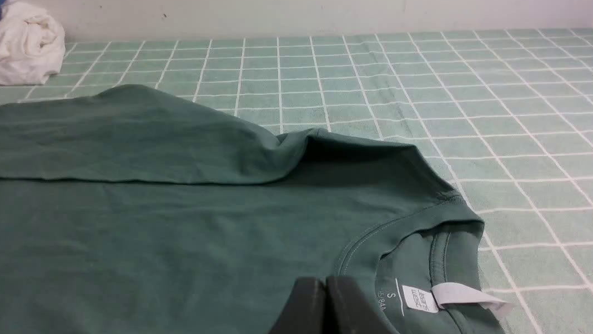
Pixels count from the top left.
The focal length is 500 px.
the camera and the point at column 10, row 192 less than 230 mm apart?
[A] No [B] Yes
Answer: A
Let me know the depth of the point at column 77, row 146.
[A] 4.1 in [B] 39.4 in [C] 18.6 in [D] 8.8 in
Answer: C
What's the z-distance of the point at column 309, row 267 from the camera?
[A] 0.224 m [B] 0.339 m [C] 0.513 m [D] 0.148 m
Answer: B
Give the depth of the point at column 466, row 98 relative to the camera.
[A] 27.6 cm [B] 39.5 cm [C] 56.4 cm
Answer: C
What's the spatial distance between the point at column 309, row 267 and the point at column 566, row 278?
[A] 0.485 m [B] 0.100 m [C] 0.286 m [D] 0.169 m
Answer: D
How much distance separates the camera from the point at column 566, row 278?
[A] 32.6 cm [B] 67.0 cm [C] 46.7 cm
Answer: A
